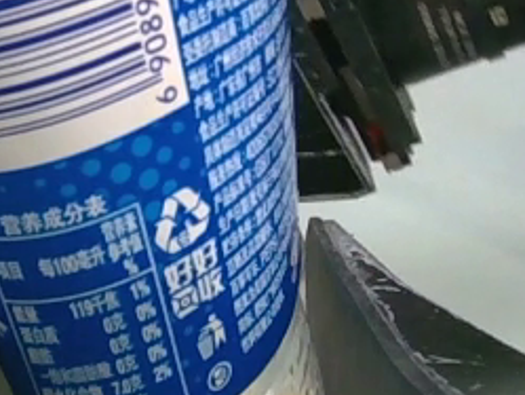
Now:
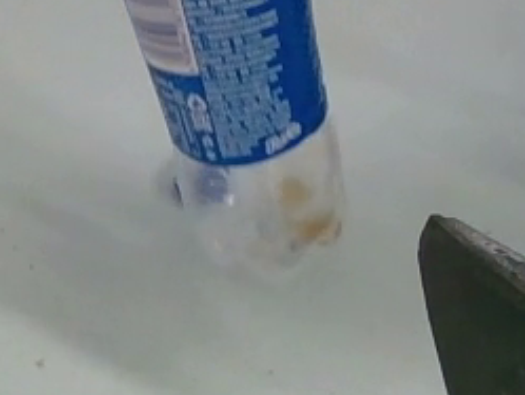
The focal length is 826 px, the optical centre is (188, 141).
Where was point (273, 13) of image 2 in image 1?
moved
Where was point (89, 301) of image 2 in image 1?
hidden
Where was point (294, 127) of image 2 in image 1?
moved
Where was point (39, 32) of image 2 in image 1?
hidden
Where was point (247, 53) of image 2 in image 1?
moved
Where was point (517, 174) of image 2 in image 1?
out of view
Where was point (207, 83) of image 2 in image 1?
moved
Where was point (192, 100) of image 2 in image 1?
moved
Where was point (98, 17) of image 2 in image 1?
hidden
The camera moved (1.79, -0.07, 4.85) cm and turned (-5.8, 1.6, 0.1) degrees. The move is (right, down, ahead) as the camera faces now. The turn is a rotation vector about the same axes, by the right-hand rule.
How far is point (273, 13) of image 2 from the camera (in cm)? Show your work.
In image 1: it moved, so can't triangulate
Depth ≈ 26.1 cm
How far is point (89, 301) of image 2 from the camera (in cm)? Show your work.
In image 1: hidden, so can't triangulate
Depth ≈ 46.3 cm
